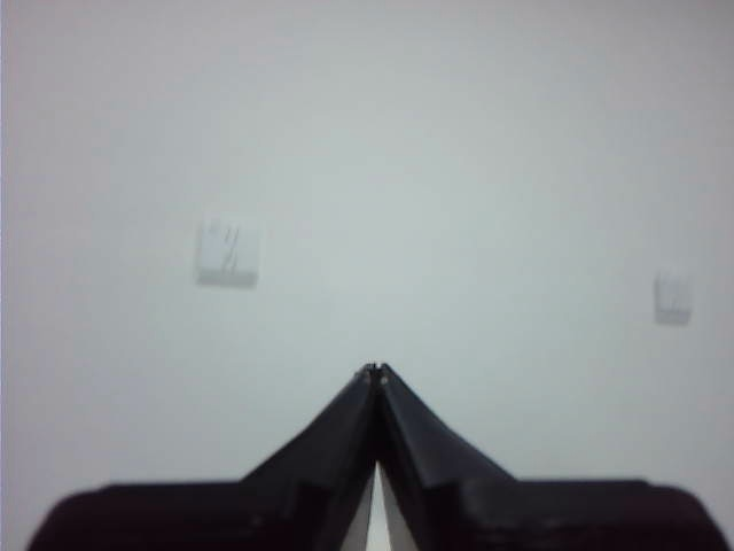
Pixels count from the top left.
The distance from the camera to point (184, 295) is 699 mm.
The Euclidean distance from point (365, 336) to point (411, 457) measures 681 mm.
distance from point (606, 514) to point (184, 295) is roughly 705 mm
